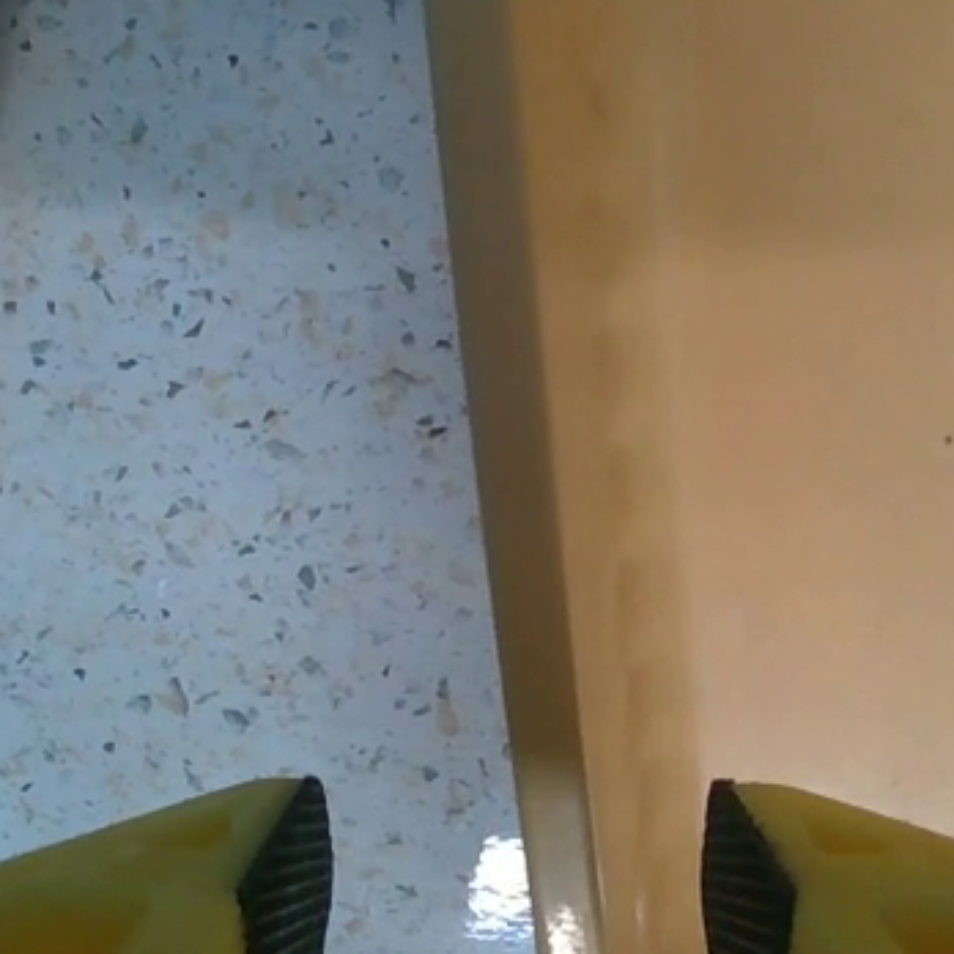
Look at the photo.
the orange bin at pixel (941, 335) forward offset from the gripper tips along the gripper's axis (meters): 0.059
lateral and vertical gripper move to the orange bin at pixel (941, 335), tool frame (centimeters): right: 5.3 / up: 2.4
